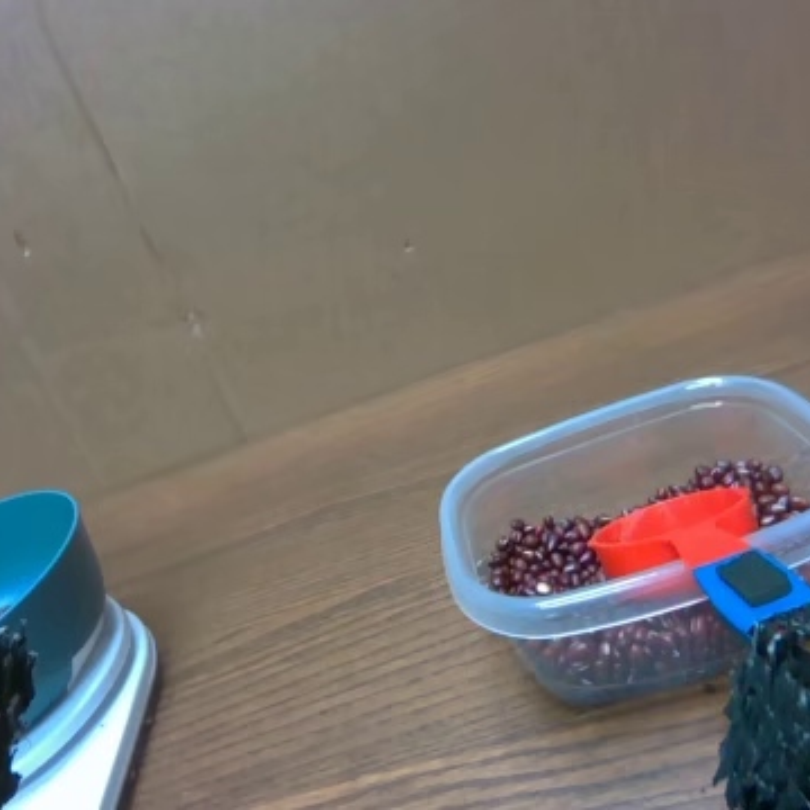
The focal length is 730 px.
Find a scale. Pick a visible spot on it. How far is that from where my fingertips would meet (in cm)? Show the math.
Where the fingertips would meet: pixel (383, 670), depth ≈ 9.5 cm
Scale: pixel (73, 754), depth ≈ 34.0 cm
Forward = object depth − fingertip depth = 34.0 − 9.5 = 24.5 cm
Right of the fingertips ≈ -14.6 cm
Down from the fingertips ≈ 13.1 cm
Total distance = √(forward² + right² + down²) = √(24.5² + (-14.6)² + 13.1²) = 31.4 cm
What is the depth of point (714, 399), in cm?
32.9
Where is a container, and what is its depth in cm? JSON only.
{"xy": [619, 640], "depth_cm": 25.6}
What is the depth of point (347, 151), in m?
0.555
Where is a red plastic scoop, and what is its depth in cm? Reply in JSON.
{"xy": [698, 543], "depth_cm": 24.6}
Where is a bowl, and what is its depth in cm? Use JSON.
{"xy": [10, 559], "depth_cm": 44.1}
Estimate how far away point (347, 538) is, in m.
0.460
